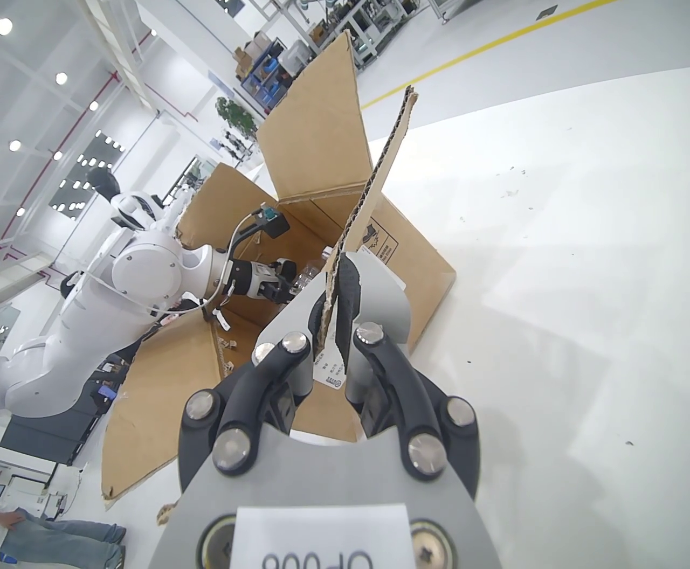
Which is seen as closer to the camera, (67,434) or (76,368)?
(76,368)

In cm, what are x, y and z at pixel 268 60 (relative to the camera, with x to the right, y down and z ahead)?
(-127.5, -431.2, 490.2)

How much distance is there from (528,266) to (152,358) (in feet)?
1.407

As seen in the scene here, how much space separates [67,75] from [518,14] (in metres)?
7.738

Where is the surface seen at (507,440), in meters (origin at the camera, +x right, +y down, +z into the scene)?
(0.143, 0.132, 0.201)

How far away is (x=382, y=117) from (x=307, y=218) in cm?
264.3

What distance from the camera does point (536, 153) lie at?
31.3cm

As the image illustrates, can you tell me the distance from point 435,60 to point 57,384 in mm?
3240

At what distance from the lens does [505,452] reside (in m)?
0.199

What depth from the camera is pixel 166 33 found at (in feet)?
14.967

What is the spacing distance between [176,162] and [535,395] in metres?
8.313

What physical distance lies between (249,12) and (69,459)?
8632 mm

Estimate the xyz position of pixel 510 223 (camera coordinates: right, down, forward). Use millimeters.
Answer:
(208, -64, 294)

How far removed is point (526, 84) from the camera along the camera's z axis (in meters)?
1.283

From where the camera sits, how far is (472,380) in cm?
24.4

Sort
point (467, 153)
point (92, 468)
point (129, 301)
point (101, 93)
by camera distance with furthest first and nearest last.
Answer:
point (101, 93)
point (92, 468)
point (467, 153)
point (129, 301)

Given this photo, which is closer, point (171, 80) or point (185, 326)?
point (185, 326)

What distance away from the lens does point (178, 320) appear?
0.375m

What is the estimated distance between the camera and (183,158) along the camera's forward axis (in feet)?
21.834

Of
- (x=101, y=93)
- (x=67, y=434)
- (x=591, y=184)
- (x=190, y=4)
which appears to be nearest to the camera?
(x=591, y=184)

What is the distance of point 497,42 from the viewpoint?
1.684 meters

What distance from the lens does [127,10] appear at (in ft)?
14.852

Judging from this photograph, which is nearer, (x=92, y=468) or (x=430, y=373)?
(x=430, y=373)
